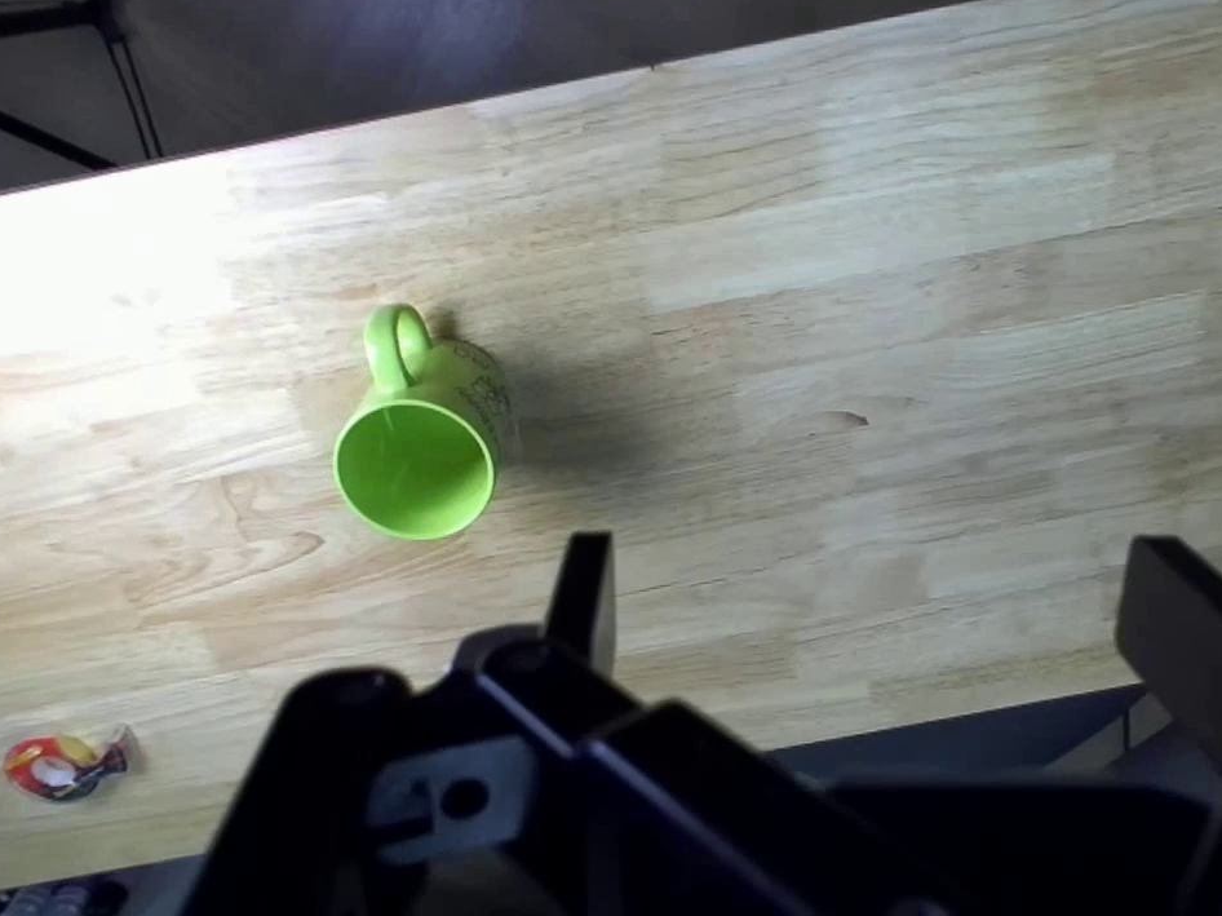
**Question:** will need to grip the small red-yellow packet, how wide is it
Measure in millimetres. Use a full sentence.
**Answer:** Measured across, the small red-yellow packet comes to 48 mm.

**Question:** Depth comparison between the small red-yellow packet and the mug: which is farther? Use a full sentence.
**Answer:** Between the small red-yellow packet and the mug, the more distant from the lens is the small red-yellow packet.

